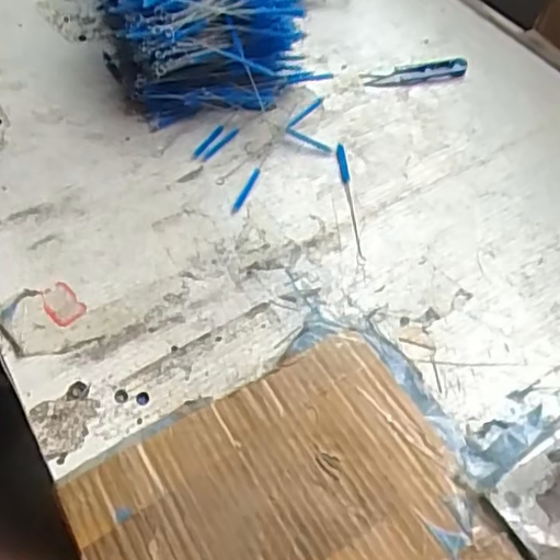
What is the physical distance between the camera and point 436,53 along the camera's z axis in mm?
670

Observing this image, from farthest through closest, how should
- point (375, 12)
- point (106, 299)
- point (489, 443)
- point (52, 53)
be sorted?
point (375, 12) → point (52, 53) → point (106, 299) → point (489, 443)

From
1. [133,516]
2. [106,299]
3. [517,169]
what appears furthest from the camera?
[517,169]

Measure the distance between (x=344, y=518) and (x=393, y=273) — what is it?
0.188m

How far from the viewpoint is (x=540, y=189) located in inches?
22.48

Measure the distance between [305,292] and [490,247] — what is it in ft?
0.510

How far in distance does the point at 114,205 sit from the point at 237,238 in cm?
10.7

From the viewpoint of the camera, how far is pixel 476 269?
1.702 feet

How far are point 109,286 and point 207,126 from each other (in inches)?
7.53

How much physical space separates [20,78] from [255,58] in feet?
0.782

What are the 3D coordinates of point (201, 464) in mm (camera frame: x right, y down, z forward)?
(-49, 114, 418)

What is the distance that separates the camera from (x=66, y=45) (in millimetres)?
663

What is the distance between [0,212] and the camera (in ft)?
1.722

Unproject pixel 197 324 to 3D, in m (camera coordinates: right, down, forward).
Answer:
(-0.059, 0.032, 0.475)

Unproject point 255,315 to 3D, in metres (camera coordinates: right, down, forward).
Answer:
(-0.018, 0.025, 0.481)

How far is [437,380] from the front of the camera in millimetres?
461

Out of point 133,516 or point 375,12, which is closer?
point 133,516

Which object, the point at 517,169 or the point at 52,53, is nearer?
the point at 517,169

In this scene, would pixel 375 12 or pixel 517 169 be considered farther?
pixel 375 12

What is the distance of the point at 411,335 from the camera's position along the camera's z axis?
48.0cm

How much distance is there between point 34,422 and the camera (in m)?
0.430

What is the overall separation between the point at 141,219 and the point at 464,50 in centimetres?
38.9

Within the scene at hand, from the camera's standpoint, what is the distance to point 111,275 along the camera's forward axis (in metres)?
0.496
